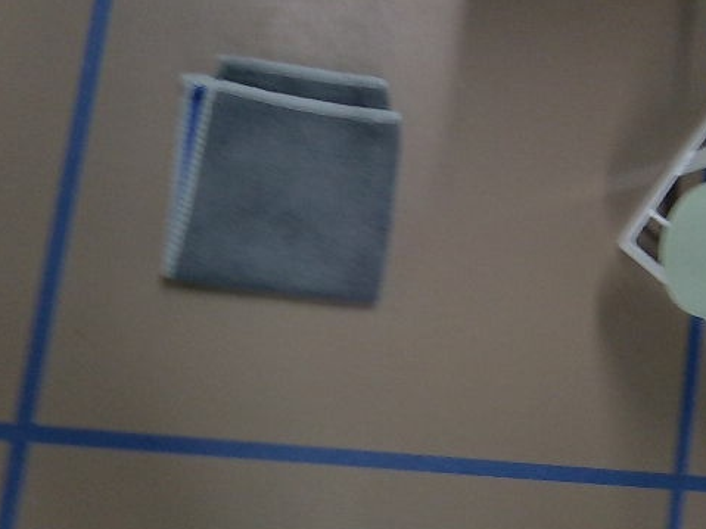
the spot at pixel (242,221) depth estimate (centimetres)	39
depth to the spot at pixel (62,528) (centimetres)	38
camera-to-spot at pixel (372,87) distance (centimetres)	41
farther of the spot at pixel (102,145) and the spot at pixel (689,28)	spot at pixel (689,28)
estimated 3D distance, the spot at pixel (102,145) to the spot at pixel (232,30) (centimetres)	10
